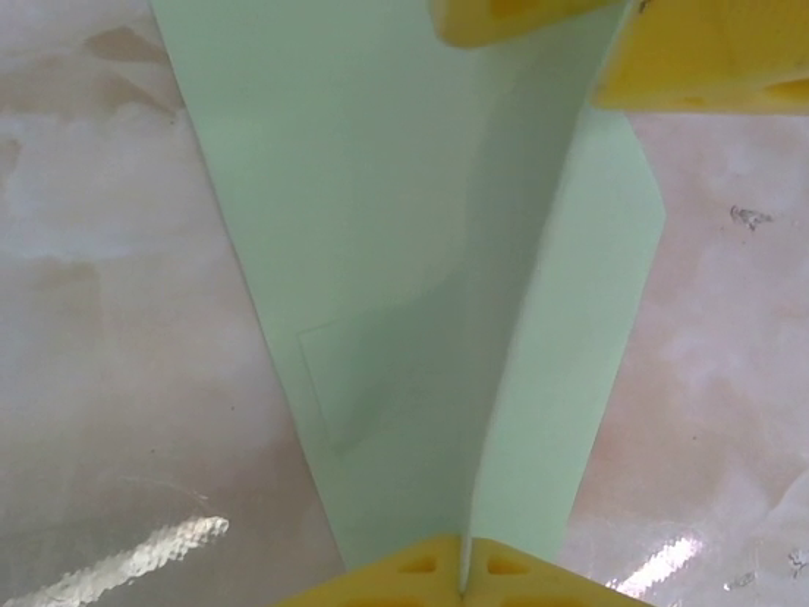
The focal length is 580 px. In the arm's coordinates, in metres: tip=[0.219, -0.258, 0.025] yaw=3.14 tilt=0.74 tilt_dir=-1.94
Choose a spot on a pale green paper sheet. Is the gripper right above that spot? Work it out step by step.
Pale green paper sheet: at (397, 293)
Where the gripper would land: (438, 556)
Gap right in the picture ≈ -0.009 m
Gap up in the picture ≈ 0.051 m
Picture right, in the arm's axes = (cos(yaw), sin(yaw)) = (cos(3.14), sin(3.14)) = (-1.000, 0.002)
Picture up, in the arm's axes = (-sin(yaw), cos(yaw)) = (-0.002, -1.000)
Move = gap right × picture right + gap up × picture up = -0.009 × (-1.000, 0.002) + 0.051 × (-0.002, -1.000) = (0.009, -0.051) m
New position = tip + move = (0.219, -0.258) + (0.009, -0.051) = (0.228, -0.309) m
Length of the move = √(0.009² + (-0.051)²) = 0.052 m
Lined up (within 0.02 m)? 0.052 ≥ 0.02, so no
